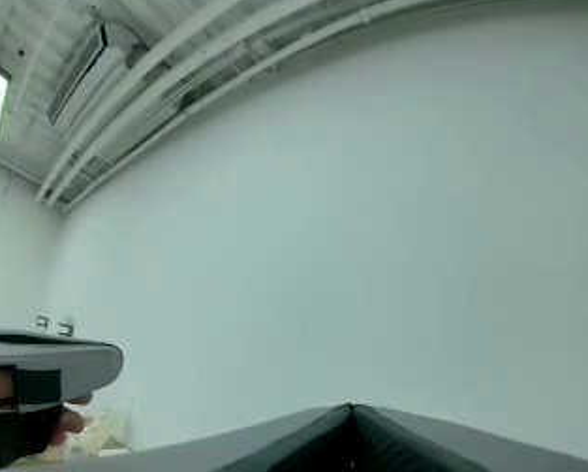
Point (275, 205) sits 1.024 meters from the camera.
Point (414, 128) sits 0.823 meters from the camera.
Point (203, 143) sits 1.625 meters from the camera.
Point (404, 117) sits 0.867 meters from the camera.
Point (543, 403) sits 0.345 meters from the camera.
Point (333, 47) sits 1.352 meters from the camera.
